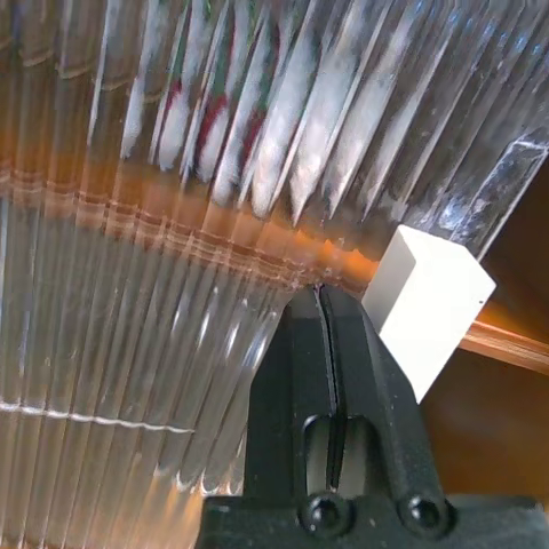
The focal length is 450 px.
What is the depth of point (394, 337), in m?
0.096
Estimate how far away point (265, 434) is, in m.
0.067
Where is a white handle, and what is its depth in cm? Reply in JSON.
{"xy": [427, 309], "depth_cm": 9.5}
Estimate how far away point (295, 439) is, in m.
0.065
